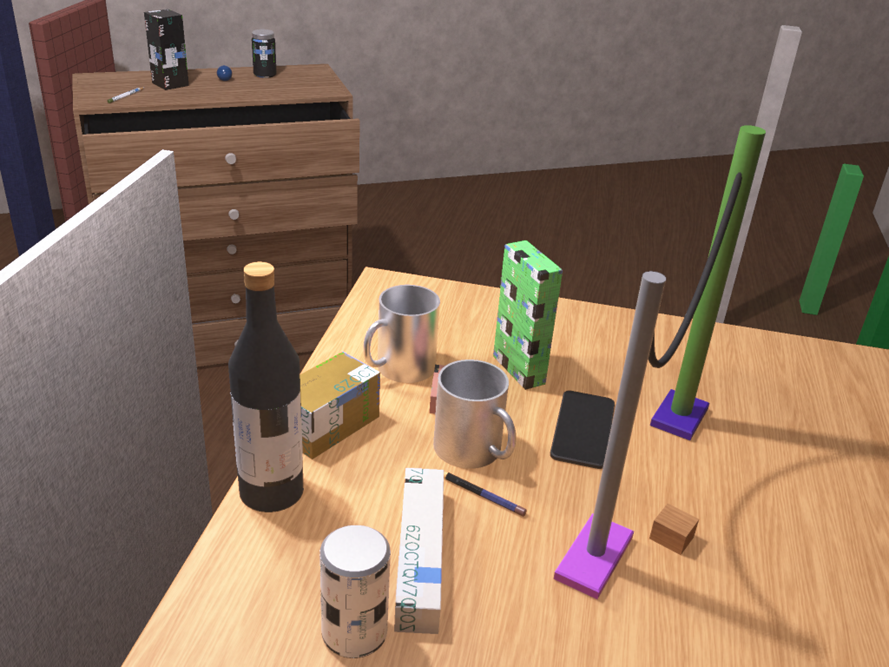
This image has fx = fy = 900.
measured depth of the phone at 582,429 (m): 1.20
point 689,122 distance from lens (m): 4.45
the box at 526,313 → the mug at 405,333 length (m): 0.17
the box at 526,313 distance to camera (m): 1.23
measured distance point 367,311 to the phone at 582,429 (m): 0.42
